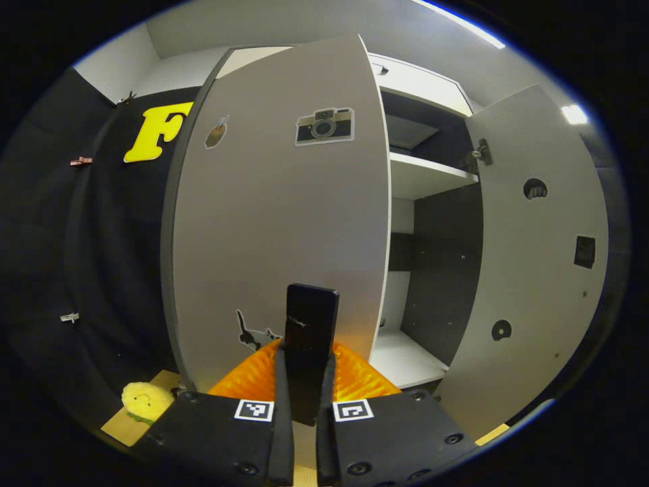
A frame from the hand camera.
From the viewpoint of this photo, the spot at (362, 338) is 6 in away.
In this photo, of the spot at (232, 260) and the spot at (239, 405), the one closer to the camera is the spot at (239, 405).
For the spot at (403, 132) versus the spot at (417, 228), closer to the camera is the spot at (403, 132).
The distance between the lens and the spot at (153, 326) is 11 in.
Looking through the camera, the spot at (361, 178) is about 6 in away.
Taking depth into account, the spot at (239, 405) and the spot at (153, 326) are 14 in apart.
